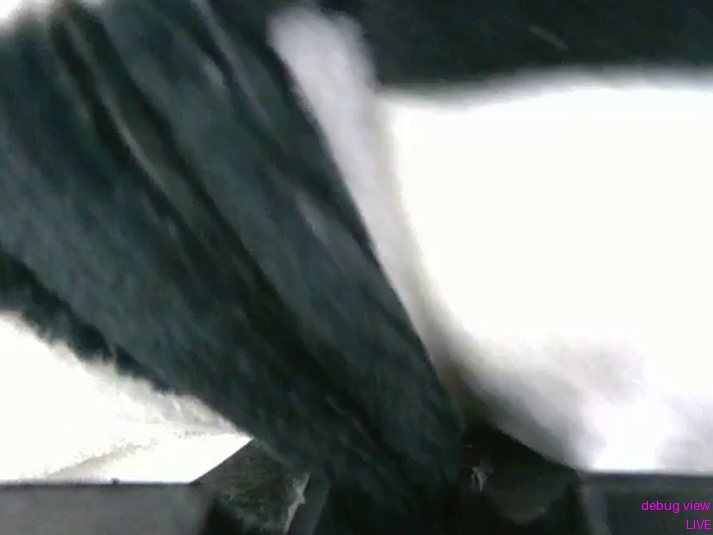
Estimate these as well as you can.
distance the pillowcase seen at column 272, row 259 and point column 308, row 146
Estimated: 1.7 cm.

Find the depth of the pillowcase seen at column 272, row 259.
Close to 10.4 cm.

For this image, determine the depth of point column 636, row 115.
Around 9.8 cm.

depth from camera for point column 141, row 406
Maybe 12.5 cm.

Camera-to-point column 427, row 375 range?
I'd estimate 10.2 cm.

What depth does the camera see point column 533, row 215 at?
About 10.1 cm.

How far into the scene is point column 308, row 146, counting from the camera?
10.4 cm, roughly.

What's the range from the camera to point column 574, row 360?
Around 10.5 cm.

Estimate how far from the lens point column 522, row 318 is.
Somewhere near 10.4 cm.

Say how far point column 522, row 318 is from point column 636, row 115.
Estimated: 3.3 cm.

